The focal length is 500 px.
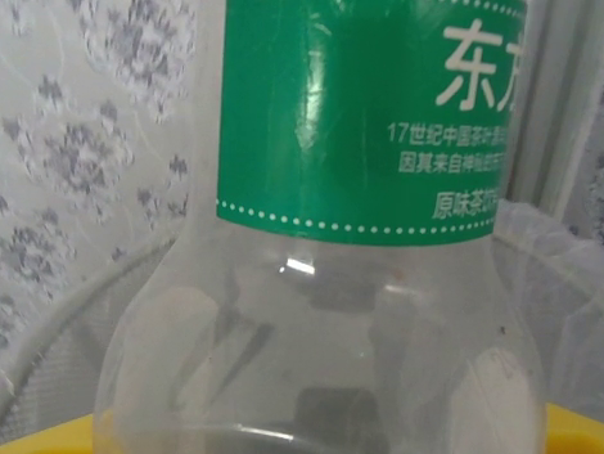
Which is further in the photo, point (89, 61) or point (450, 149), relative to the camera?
point (89, 61)

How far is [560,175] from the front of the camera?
1.192ft

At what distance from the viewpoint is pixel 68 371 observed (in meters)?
0.21

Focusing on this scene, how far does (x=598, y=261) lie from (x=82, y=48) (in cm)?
28.0

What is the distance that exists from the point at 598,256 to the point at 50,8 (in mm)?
293

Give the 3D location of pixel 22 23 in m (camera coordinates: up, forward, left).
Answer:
(0.106, 0.258, 0.146)

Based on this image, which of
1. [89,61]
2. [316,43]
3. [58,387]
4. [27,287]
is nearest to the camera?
[316,43]

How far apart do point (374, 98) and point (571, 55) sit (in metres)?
0.30

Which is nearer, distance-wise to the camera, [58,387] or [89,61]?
[58,387]

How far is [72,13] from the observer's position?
26.0cm

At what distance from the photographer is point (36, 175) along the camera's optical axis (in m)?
0.31

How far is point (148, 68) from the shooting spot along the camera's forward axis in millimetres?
287

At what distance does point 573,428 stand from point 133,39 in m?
0.28

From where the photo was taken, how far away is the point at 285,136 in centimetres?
7.7

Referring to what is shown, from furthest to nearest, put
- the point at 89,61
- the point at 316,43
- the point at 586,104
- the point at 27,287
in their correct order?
the point at 27,287 → the point at 586,104 → the point at 89,61 → the point at 316,43

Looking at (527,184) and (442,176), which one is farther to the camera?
(527,184)

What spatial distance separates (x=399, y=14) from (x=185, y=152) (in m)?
0.27

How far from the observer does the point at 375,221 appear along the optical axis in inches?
3.09

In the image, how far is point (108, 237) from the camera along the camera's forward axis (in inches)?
13.82

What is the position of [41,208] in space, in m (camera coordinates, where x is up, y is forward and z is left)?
(0.012, 0.325, 0.170)

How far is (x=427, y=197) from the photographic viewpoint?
3.11 inches

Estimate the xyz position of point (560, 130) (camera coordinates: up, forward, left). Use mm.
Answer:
(66, 343, -178)

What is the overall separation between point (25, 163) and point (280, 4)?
0.932ft
